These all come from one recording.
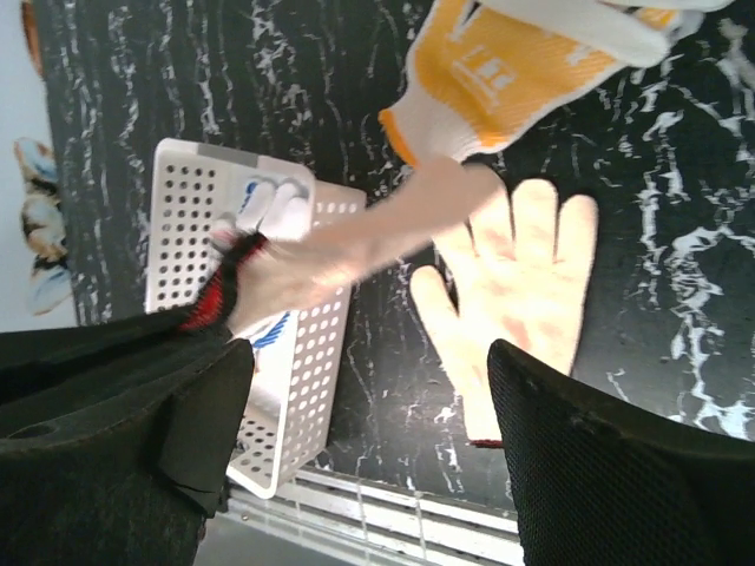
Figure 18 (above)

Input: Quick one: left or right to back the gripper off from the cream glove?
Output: Left.
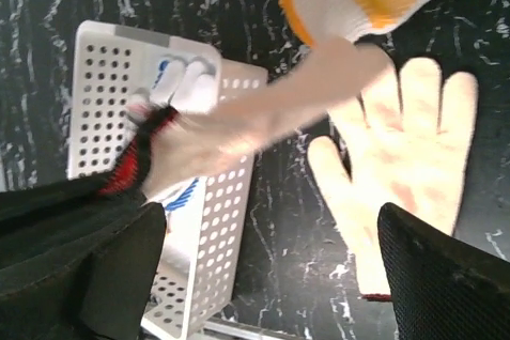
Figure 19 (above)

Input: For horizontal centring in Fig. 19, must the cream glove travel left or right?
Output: Left.
